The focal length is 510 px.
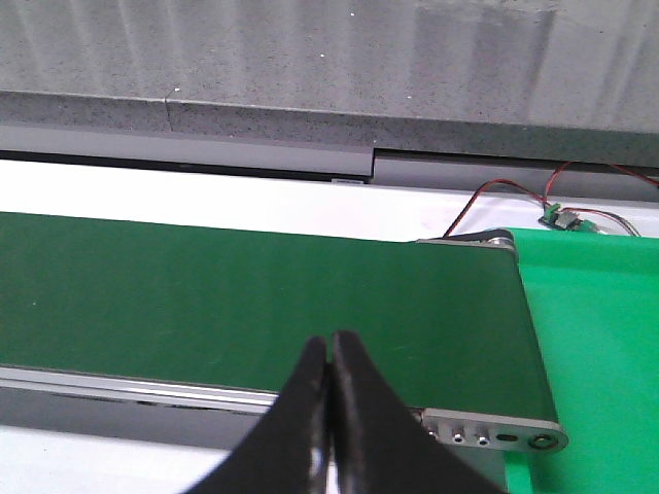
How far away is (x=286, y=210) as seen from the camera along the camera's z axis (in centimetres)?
54.7

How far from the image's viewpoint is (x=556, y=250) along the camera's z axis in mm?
470

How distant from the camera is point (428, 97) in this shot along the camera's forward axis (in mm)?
556

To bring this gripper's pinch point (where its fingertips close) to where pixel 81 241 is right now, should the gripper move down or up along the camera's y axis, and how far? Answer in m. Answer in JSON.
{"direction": "up", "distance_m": 0.027}

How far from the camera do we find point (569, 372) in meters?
0.390

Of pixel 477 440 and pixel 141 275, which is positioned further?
pixel 141 275

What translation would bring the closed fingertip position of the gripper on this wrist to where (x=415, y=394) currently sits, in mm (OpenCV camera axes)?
(49, 62, 183)

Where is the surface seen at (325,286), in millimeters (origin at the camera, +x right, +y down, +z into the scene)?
(0, 38, 368)

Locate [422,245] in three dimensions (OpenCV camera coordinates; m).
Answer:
(0.077, 0.008, 0.403)

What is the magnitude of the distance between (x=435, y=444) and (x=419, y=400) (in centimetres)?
23.8

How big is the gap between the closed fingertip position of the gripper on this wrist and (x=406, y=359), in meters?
0.213

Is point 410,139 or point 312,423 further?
point 410,139

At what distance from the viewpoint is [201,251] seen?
1.296 feet

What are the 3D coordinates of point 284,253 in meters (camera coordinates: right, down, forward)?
(-0.032, 0.015, 0.395)

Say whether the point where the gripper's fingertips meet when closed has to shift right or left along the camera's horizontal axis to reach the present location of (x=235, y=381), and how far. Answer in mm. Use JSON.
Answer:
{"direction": "left", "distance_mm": 58}

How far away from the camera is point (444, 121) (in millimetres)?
517

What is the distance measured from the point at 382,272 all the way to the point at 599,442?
185 mm

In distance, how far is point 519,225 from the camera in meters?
0.529

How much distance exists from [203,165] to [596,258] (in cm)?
43.1

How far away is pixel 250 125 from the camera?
21.37 inches

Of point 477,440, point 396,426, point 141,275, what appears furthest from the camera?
point 141,275

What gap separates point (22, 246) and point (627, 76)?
66.2 cm

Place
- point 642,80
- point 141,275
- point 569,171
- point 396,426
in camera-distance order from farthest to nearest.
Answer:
1. point 642,80
2. point 569,171
3. point 141,275
4. point 396,426

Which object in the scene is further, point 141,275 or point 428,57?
point 428,57

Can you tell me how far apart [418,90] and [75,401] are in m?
0.449

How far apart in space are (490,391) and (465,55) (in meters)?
0.492

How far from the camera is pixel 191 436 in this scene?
1.115 feet
